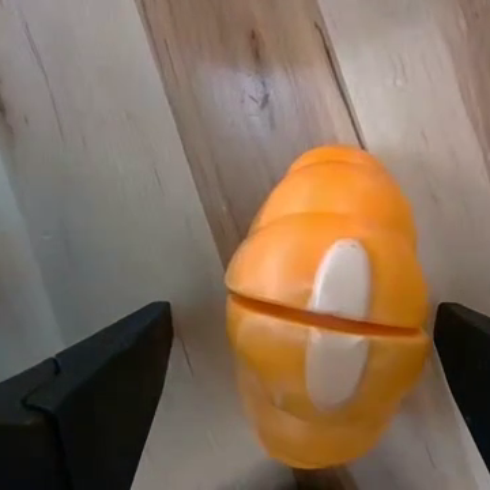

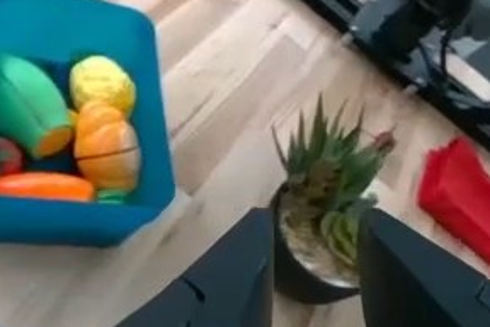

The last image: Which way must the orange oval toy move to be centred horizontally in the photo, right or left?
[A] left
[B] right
B
